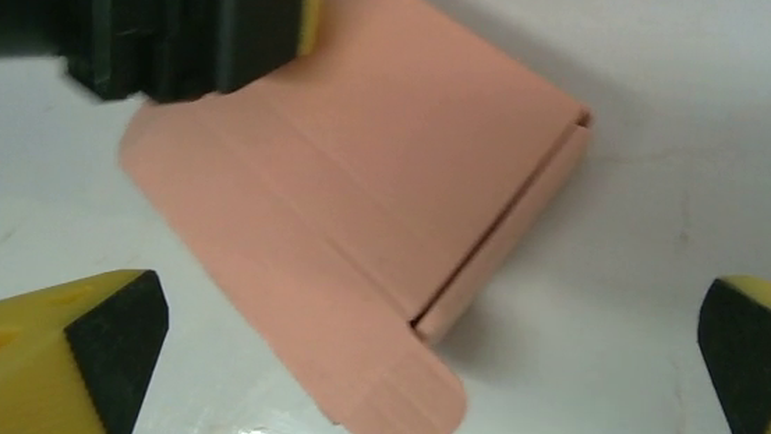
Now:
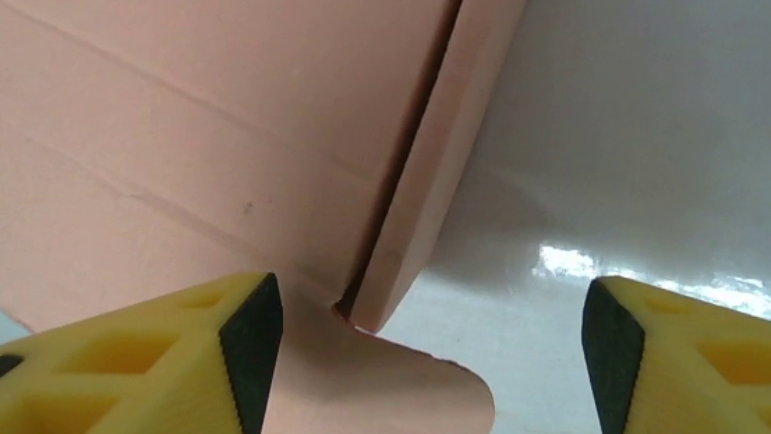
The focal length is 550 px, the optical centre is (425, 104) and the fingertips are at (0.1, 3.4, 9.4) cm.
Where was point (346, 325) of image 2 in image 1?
[411, 334]
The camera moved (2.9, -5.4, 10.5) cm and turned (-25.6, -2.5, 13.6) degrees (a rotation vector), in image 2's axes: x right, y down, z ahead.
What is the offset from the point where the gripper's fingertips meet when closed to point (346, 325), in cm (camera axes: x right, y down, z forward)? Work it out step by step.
Same point in image 1: (411, 334)
Lens distortion: small
With the camera's turn undone = (411, 334) rotated by (25.6, 2.5, -13.6) degrees = (458, 73)
Shift in y = 73 - 325 = -252 px
Pixels from centre = 73 - 104 = -31 px
Depth = (focal length * move down - pixels from centre * move ahead) / shift = (550 * (-5.4) - (-31) * 10.5) / (-252) = (-2970 - (-325.5)) / (-252) = -2644.5 / (-252) = 10.5 cm
Right of the camera = (x - centre x) * depth / focal length = (346 - 425) * 10.5 / 550 = -1.5 cm
Down from the camera = (y - centre y) * depth / focal length = (325 - 104) * 10.5 / 550 = 4.2 cm
Offset = (right, down, depth) - fingertips = (-1.5, 4.2, 10.5) - (0.1, 3.4, 9.4) = (-1.6, 0.8, 1.1) cm
Between the fingers? maybe
